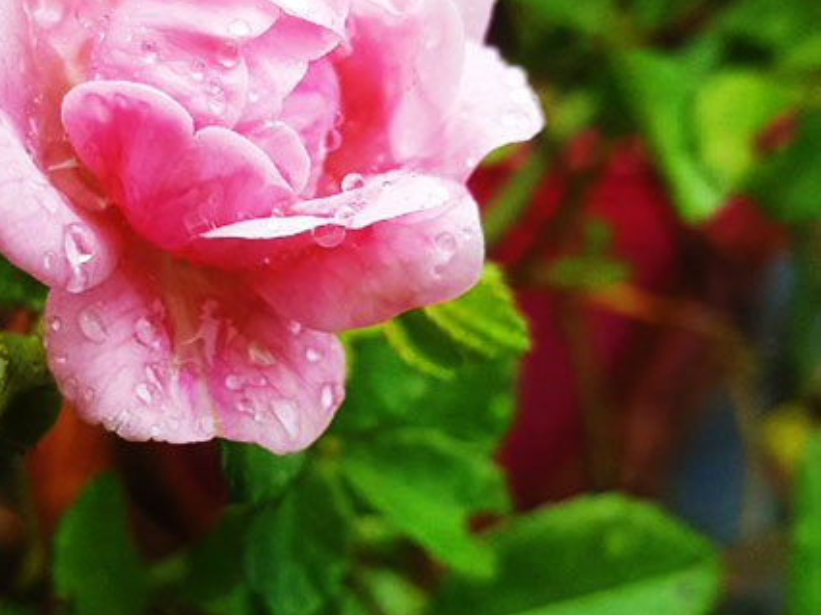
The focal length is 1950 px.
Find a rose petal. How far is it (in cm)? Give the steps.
Location: (191, 357)
Endpoints: (45, 319), (342, 396)
Apparent size = √((342 − 45)² + (396 − 319)²) = 307 px
Real size ≈ 2.1 cm
Distance from the camera = focal length × real size ÷ apparent size = 1950 × 2.1 ÷ 307 = 13.3 cm
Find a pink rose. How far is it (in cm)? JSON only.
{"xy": [224, 110], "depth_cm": 13.0}
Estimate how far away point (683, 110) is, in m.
0.20
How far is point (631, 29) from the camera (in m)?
0.21
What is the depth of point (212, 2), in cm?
13.2
